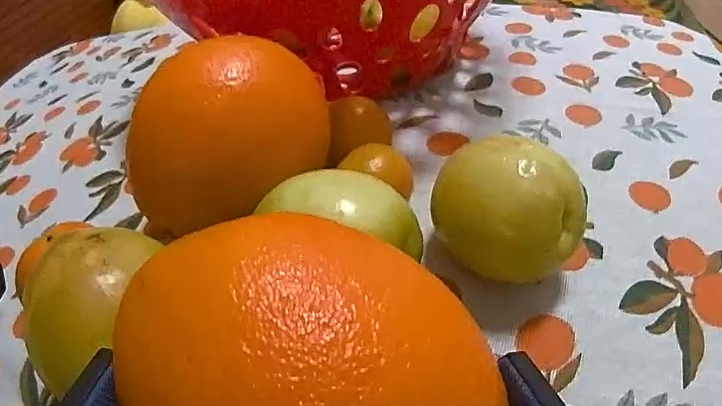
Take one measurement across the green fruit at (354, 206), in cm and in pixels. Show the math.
Real span ≈ 4.7 cm
Endpoints: (279, 184), (419, 225)
Span in pixels = √((419 - 279)² + (225 - 184)²) = 146 px
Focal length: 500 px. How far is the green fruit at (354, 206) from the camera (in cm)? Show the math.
Distance from the camera = focal length · real span / span in pixels = 500 · 4.7 / 146 = 16.1 cm
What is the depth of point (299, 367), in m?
0.076
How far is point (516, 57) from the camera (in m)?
0.288
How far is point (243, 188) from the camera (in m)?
0.171
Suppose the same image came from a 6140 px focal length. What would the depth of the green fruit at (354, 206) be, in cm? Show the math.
Distance from the camera = focal length · real span / span in pixels = 6140 · 4.7 / 146 = 197.7 cm
